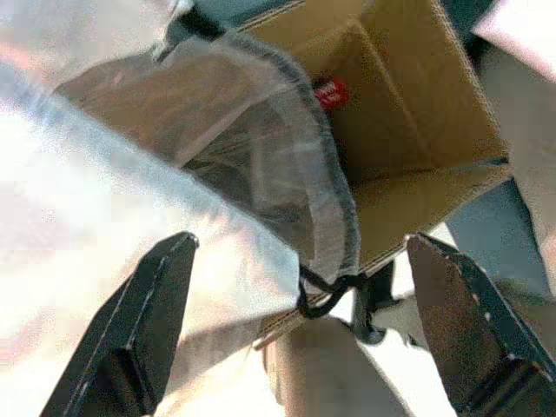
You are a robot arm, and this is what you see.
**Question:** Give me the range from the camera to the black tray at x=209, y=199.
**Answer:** Not in frame

**Question:** So how far away from us is the spot at pixel x=19, y=307 in this picture?
**Answer:** 10.0 centimeters

**Question:** What's the camera's distance to the spot at pixel x=15, y=233?
**Answer:** 9.8 centimeters

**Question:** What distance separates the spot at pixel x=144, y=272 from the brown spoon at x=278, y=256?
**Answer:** No brown spoon visible

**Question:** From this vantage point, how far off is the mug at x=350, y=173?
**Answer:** No mug visible

